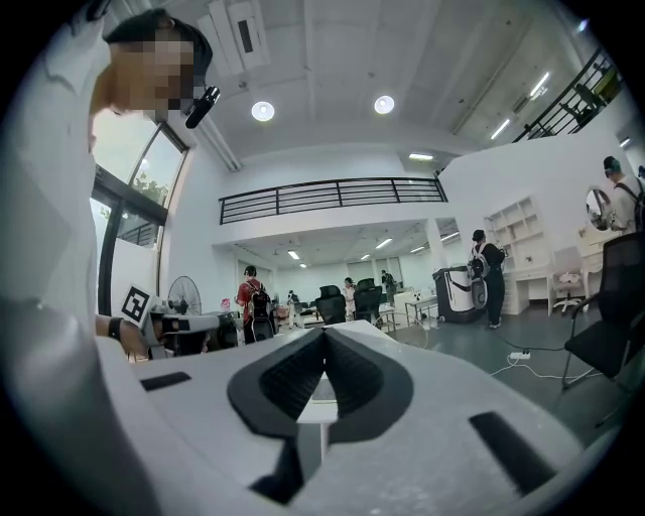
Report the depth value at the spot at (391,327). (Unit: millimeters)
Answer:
3275 mm.
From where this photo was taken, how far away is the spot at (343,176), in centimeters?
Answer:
Somewhere near 398.3 cm.
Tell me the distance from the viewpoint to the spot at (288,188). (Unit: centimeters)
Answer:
377.8 cm or so.
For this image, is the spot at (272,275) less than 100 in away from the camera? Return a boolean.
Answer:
false
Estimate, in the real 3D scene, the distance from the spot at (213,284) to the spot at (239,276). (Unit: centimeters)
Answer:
Estimated: 128.3 cm.
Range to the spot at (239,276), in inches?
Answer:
It's roughly 176.9 in from the lens.
